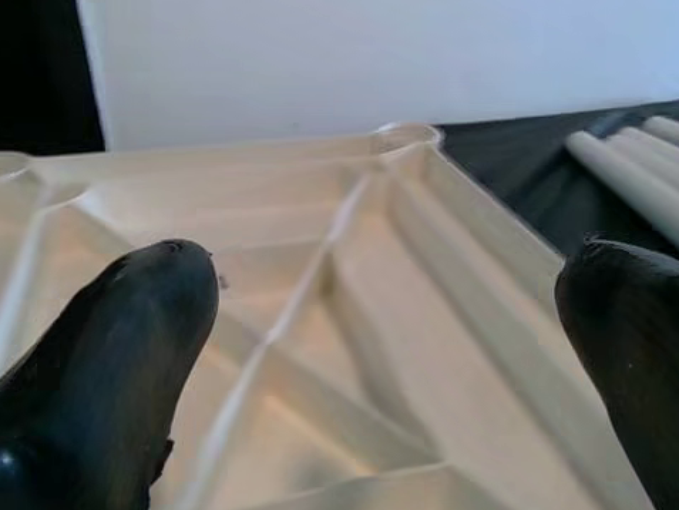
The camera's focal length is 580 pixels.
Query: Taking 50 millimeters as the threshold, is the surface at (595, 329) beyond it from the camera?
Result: Yes
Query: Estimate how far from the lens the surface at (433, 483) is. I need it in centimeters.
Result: About 22.5 centimeters
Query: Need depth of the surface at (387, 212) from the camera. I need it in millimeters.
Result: About 380 millimeters
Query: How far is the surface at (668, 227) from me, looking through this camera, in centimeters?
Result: About 42.8 centimeters
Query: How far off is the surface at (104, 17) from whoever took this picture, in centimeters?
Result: About 49.1 centimeters
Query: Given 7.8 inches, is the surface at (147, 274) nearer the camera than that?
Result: Yes
